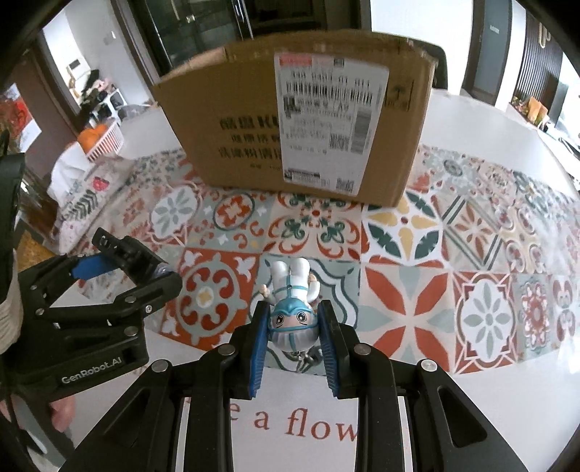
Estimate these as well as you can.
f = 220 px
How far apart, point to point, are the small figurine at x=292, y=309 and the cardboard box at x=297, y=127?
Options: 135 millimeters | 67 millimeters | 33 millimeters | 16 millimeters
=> 135 millimeters
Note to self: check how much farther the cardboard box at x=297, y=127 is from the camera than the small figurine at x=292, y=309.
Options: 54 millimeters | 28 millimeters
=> 54 millimeters
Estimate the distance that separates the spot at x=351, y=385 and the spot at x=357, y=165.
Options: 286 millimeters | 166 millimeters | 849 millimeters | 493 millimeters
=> 166 millimeters
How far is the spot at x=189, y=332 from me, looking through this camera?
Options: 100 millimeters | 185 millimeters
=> 185 millimeters
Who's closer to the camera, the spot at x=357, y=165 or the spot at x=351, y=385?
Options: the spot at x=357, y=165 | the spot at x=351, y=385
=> the spot at x=351, y=385
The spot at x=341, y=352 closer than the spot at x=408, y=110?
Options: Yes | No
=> Yes
